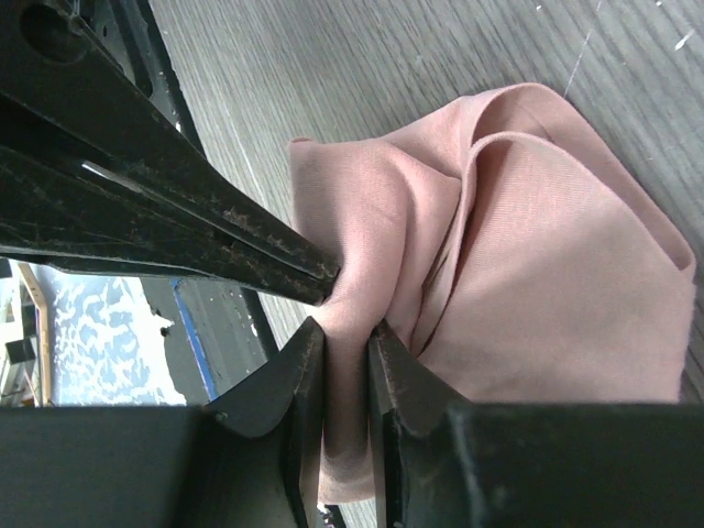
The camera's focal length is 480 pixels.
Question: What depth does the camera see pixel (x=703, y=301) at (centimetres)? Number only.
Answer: 9.7

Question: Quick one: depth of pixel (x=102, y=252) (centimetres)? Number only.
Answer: 8.8

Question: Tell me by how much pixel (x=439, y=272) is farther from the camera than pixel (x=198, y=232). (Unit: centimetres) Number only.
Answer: 2.9

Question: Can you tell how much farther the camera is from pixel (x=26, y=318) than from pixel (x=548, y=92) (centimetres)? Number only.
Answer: 42.5

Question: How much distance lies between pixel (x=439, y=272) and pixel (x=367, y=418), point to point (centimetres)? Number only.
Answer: 4.3

